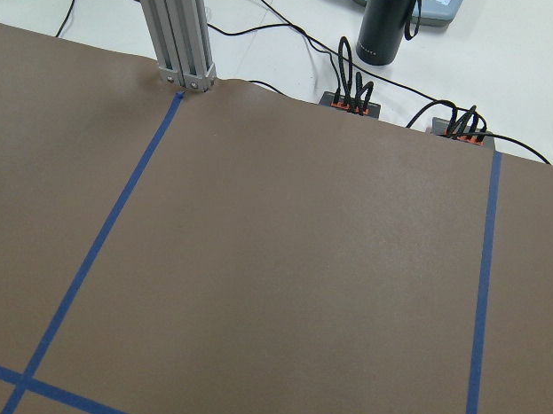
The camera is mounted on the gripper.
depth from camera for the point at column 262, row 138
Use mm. About 502 mm.
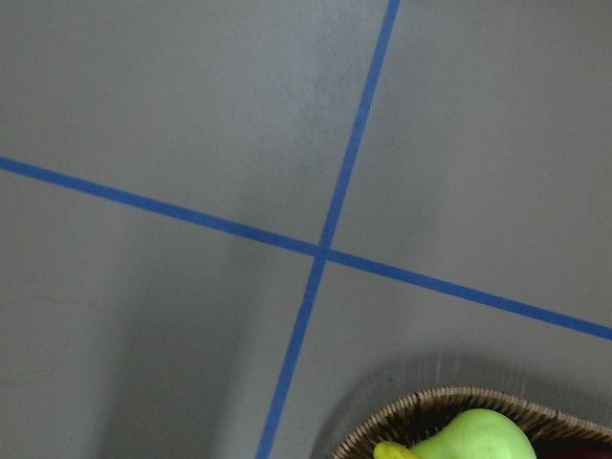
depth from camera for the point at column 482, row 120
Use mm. About 398 mm.
